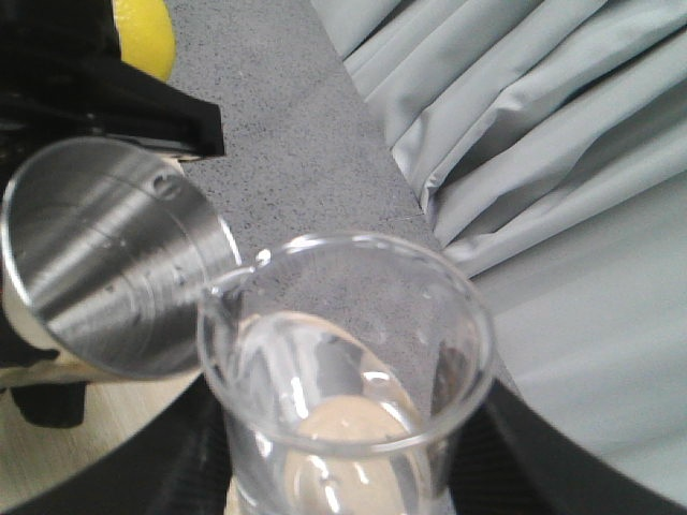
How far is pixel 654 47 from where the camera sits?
0.437m

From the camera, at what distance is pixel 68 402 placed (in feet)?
0.399

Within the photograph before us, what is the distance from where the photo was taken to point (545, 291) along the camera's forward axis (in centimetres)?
55.6

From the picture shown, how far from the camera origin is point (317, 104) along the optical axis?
514mm

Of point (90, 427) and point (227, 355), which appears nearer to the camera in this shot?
point (227, 355)

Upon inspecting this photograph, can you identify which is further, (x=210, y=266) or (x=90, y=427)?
(x=90, y=427)

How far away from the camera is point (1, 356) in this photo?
0.094 meters

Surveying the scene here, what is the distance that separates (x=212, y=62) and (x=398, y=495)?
39.0 centimetres

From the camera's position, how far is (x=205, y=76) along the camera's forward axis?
0.402 metres

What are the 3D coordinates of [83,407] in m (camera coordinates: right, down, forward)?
(-0.062, 0.038, 0.125)

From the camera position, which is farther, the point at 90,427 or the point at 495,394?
the point at 90,427

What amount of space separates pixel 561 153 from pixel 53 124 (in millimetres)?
444

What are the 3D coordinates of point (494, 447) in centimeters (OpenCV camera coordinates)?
(2.3, 3.2, 8.4)

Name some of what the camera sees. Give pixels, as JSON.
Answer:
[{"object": "tipped glass", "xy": [344, 376]}]

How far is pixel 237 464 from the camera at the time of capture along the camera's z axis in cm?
9.8

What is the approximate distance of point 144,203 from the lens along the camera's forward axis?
0.344 feet

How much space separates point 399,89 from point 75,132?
479 mm

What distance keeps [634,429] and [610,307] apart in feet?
0.382
